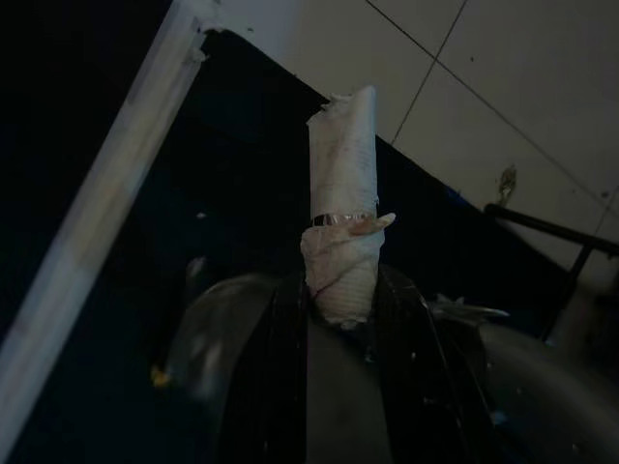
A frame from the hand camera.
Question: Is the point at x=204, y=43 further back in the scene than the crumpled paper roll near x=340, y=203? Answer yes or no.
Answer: Yes.

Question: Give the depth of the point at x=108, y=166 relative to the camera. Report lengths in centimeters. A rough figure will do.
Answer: Roughly 55cm from the viewpoint.

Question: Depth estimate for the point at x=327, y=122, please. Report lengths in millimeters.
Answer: 107mm from the camera.

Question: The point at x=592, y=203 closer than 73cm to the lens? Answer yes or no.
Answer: No.

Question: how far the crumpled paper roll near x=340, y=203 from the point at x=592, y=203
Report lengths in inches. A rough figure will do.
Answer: Just about 43in.

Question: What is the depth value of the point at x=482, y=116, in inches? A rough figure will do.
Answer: Somewhere near 32in.

